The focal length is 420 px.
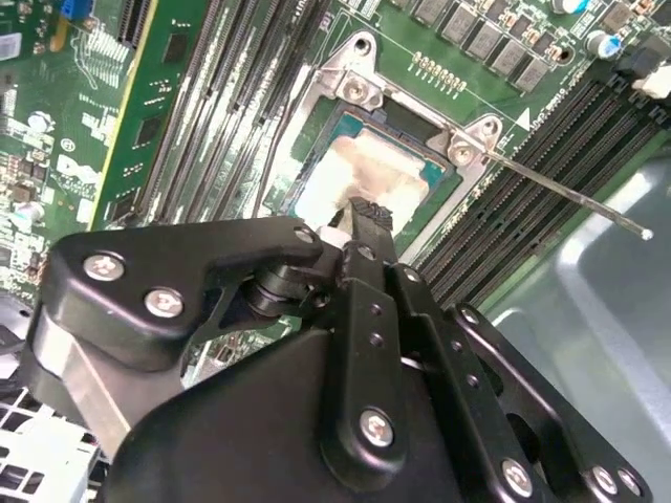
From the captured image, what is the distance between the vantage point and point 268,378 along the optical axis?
2.72 inches

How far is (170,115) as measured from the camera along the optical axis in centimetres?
15.0

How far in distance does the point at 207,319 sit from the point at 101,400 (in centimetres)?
3.4

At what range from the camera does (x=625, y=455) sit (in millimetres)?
128

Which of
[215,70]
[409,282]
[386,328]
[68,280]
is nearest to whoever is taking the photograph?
[68,280]

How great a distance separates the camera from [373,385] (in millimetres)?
70

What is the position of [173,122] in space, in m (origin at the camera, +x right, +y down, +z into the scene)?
(-0.059, -0.047, 0.153)

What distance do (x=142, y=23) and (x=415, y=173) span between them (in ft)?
0.34

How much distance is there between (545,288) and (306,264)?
126mm

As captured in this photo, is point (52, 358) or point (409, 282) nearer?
point (52, 358)

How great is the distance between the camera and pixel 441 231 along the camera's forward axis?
181 mm

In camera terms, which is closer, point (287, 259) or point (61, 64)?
point (287, 259)

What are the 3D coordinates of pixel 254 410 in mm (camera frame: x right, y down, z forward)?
(-12, 24, 63)

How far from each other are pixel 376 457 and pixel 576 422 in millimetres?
61

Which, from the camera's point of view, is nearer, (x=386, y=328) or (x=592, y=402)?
(x=386, y=328)

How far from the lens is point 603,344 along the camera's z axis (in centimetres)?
15.0

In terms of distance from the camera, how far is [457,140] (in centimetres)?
15.4

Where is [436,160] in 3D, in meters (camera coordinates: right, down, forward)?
(0.039, -0.034, 0.159)

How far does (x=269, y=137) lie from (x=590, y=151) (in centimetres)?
12.2

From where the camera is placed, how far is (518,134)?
0.514 ft

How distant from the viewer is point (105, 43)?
14.1 centimetres

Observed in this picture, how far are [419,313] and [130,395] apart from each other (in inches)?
2.76

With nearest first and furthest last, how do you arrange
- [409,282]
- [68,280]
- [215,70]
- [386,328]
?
[68,280] < [386,328] < [409,282] < [215,70]
